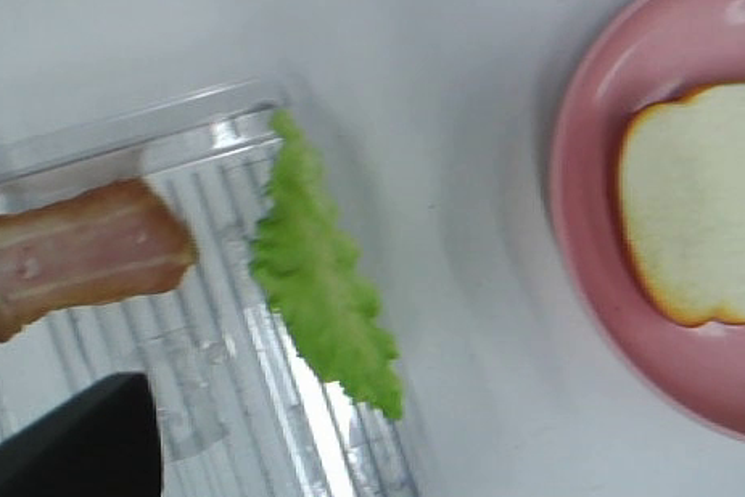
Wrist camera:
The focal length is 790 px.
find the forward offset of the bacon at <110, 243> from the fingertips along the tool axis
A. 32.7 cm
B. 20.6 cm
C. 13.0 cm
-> B
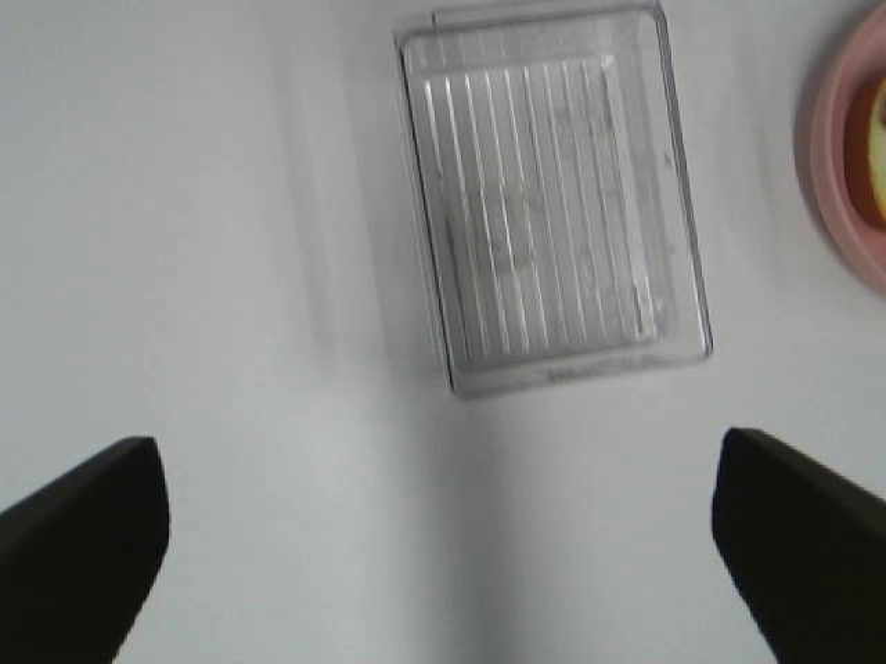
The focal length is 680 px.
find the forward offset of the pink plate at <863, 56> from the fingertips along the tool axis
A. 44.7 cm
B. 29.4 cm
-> B
